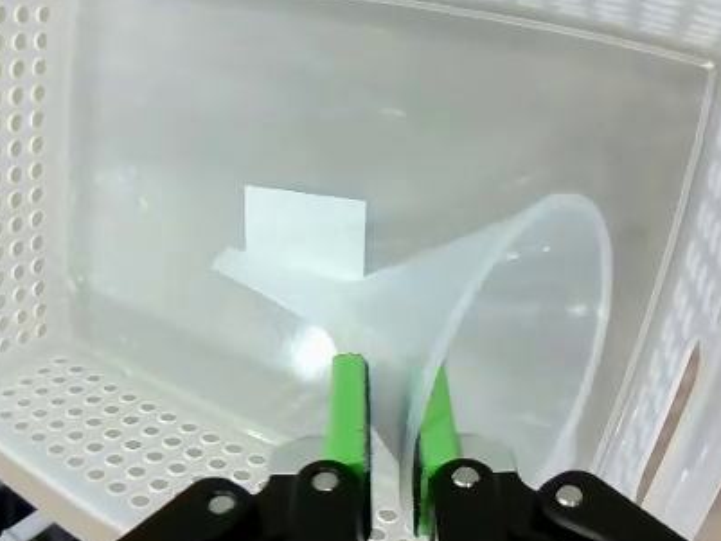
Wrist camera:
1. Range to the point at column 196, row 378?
Around 11.3 inches
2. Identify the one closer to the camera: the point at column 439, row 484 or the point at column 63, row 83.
The point at column 439, row 484
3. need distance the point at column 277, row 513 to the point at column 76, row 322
Around 9.9 inches
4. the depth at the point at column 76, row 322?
Around 12.4 inches
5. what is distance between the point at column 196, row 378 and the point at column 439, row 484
Around 8.0 inches
